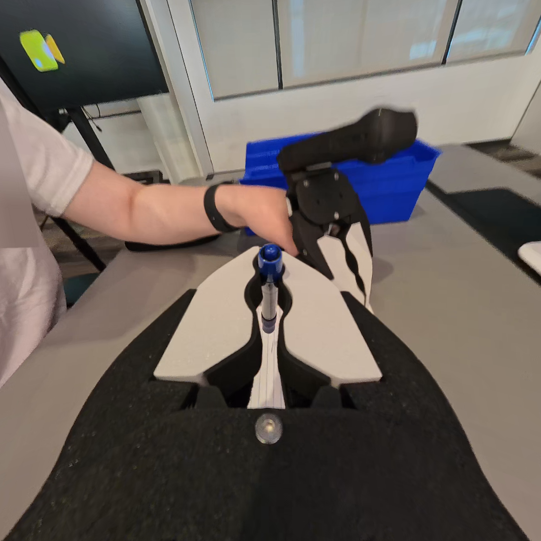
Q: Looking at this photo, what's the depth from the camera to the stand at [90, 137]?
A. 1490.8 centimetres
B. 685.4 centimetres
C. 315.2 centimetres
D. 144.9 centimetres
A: D
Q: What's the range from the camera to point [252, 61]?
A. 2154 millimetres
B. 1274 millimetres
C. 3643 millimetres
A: A
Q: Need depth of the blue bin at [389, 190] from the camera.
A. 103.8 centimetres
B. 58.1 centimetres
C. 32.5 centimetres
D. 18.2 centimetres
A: C
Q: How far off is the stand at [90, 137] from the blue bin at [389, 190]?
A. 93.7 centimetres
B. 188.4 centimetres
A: B
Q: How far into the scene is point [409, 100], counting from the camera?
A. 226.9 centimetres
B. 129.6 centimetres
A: A
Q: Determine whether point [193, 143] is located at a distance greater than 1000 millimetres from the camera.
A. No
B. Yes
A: B
